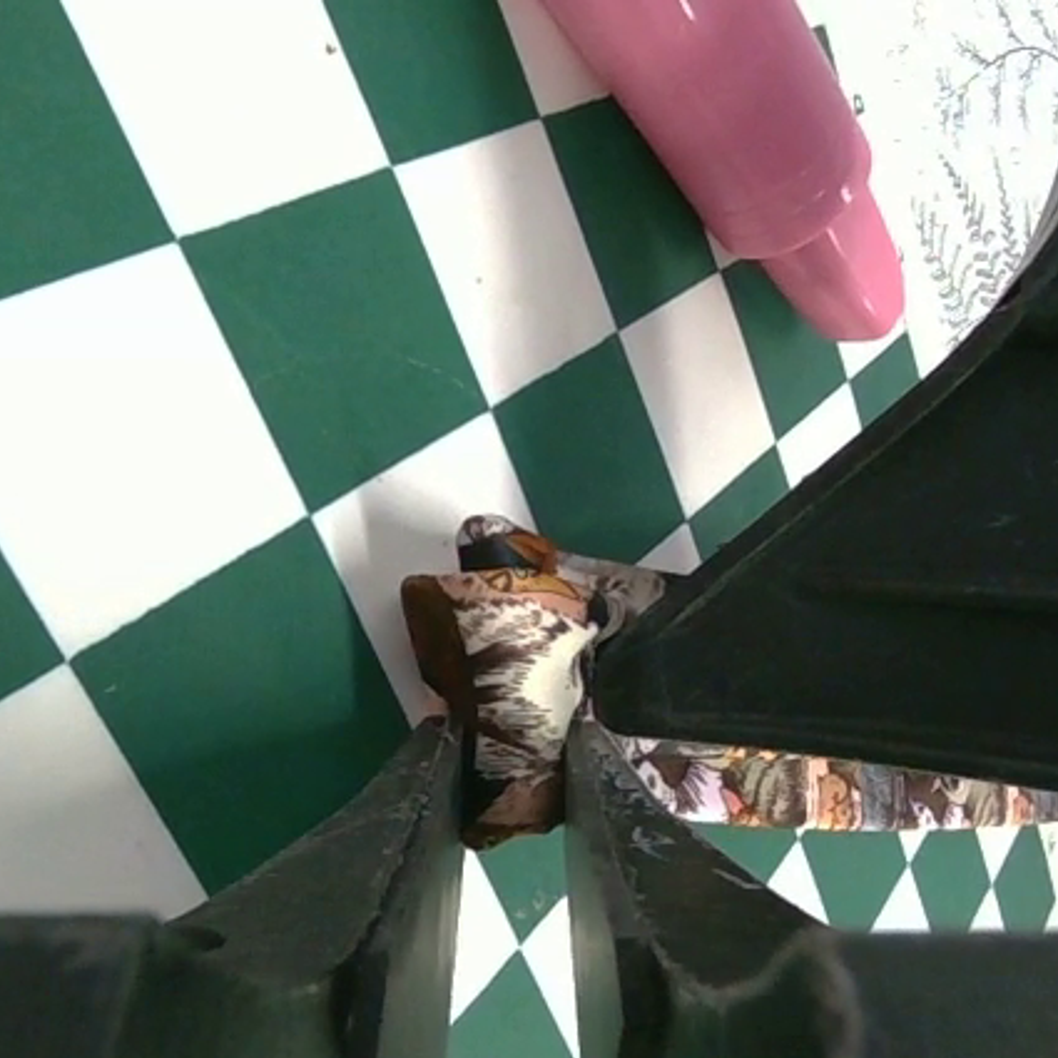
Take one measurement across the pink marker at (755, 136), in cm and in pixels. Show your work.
Real span ≈ 3.0 cm
Edge pixels: (683, 190), (833, 79)
Apparent span = √((833 − 683)² + (190 − 79)²) = 187 px
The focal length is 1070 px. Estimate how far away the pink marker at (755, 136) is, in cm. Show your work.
Distance from the camera = focal length × real span ÷ apparent span = 1070 × 3.0 ÷ 187 = 17.2 cm
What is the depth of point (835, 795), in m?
0.216
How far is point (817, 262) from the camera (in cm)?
20.2
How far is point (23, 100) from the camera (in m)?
0.116
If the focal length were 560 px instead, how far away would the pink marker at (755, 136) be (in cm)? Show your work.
Distance from the camera = focal length × real span ÷ apparent span = 560 × 3.0 ÷ 187 = 9.0 cm
